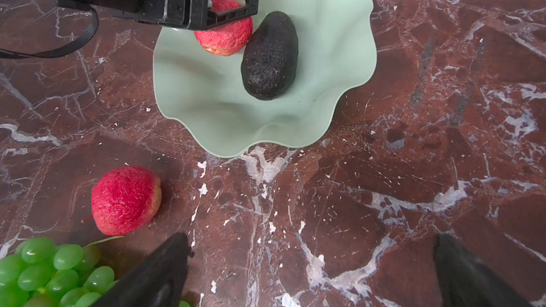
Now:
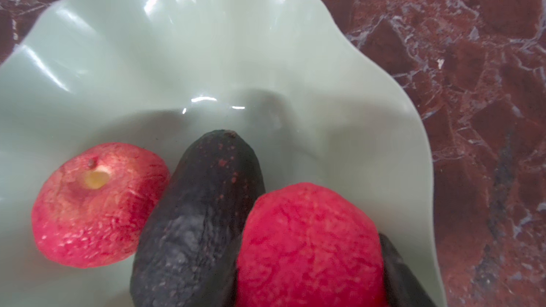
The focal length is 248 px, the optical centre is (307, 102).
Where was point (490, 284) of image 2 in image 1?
[418, 102]
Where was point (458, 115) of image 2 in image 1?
[403, 29]
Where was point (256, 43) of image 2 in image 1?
out of view
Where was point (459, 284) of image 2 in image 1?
[402, 102]
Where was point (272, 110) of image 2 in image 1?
[306, 25]
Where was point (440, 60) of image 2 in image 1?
[395, 6]
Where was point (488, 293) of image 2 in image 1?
[417, 106]
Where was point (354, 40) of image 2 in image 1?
out of view
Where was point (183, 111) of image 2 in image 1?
hidden
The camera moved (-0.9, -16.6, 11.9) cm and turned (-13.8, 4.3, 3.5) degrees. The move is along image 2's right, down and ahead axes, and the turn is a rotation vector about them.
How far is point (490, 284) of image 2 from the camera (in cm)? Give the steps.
Match in image 1: (418, 102)
Lens distortion: small, but non-square pixels can throw off triangulation
Depth by eye ≈ 14.0 cm
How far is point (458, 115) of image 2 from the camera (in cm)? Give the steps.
Match in image 1: (403, 29)
Lens distortion: small
Corrected for the turn = (403, 29) rotated by (13.8, -4.3, -3.5) degrees = (385, -45)
Disparity in y = -45 - 115 = -160 px
Pixels from centre = -45 - 102 = -147 px
Depth = (focal length × move down - pixels from centre × move ahead) / disparity = (248 × (-16.6) - (-147) × 11.9) / (-160) = (-4116.8 - (-1749.3)) / (-160) = -2367.5 / (-160) = 14.8 cm
